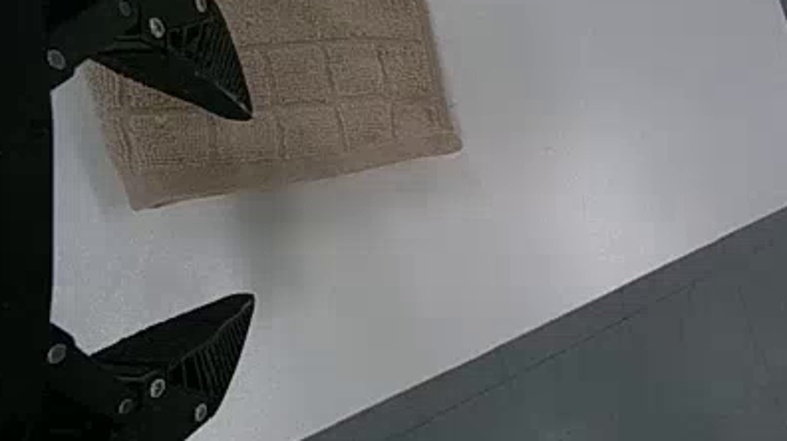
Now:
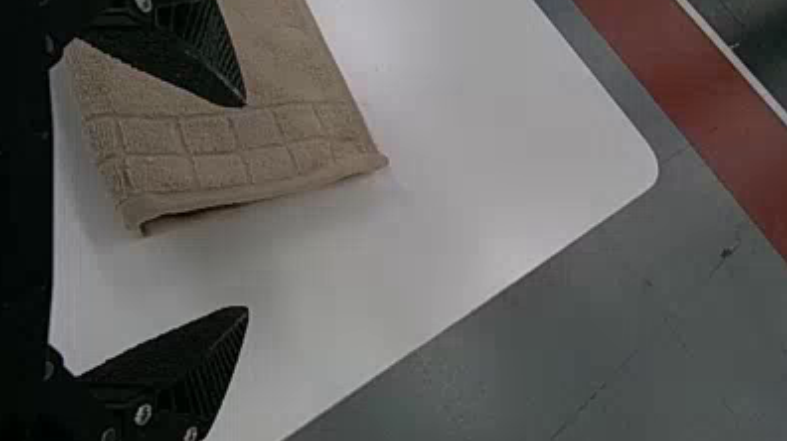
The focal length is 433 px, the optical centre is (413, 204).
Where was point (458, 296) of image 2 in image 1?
[509, 315]
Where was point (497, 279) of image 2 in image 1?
[562, 300]
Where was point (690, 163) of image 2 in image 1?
out of view
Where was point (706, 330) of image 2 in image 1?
[775, 287]
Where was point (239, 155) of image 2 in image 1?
[273, 120]
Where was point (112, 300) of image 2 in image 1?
[125, 274]
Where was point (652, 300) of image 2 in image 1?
[727, 245]
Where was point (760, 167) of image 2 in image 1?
out of view
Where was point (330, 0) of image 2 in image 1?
out of view
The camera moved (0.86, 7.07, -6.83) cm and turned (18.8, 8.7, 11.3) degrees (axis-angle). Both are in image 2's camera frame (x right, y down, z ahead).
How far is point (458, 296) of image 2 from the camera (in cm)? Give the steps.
Match in image 1: (509, 315)
Lens distortion: small
With the camera's turn undone = (509, 315) rotated by (-18.8, -8.7, -11.3) degrees = (488, 462)
Parallax in y = 462 - 296 = 166 px
Pixels from centre = 462 - 204 = 258 px
Depth = (focal length * move down - pixels from centre * move ahead) / parallax = (433 * 7.07 - 258 * (-6.83)) / 166 = (3061.31 - (-1762.14)) / 166 = 4823.45 / 166 = 29.1 cm
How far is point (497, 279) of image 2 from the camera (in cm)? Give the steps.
Match in image 1: (562, 300)
Lens distortion: small
With the camera's turn undone = (562, 300) rotated by (-18.8, -8.7, -11.3) degrees = (537, 428)
Parallax in y = 428 - 279 = 149 px
Pixels from centre = 428 - 204 = 224 px
Depth = (focal length * move down - pixels from centre * move ahead) / parallax = (433 * 7.07 - 224 * (-6.83)) / 149 = (3061.31 - (-1529.92)) / 149 = 4591.23 / 149 = 30.8 cm
